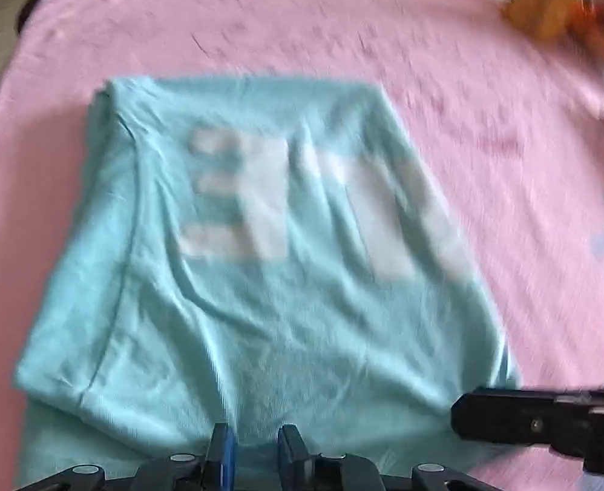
Question: Check whether the pink cloth at column 526, row 196 lies at a greater depth than the spot at column 112, row 324.
Answer: Yes

Question: Check whether the spot at column 124, row 126 lies at a greater depth than the light teal T-shirt at column 254, row 281.
Answer: Yes

Question: Check whether the spot at column 264, row 149 lies at a greater depth than the spot at column 3, row 367.
Answer: Yes

Question: Check whether the spot at column 357, row 10 lies at a greater depth than the spot at column 443, row 317.
Answer: Yes

Question: What's the camera depth reading for the spot at column 134, row 270, in cm?
Answer: 16.3 centimeters

